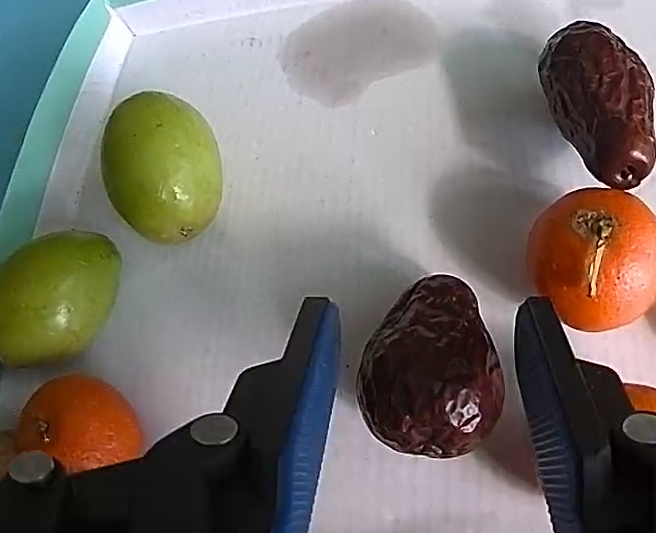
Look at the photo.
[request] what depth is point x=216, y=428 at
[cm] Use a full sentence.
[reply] Point x=216, y=428 lies at roughly 8.6 cm from the camera.
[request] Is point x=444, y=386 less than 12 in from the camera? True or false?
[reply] True
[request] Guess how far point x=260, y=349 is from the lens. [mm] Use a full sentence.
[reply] Along the camera's viewing axis, point x=260, y=349 is 178 mm out.
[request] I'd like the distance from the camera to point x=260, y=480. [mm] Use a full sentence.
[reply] The range from the camera to point x=260, y=480 is 80 mm.
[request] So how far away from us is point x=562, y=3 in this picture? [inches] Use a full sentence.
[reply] The distance from the camera to point x=562, y=3 is 7.6 in.
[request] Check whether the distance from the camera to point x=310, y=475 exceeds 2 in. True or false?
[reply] True
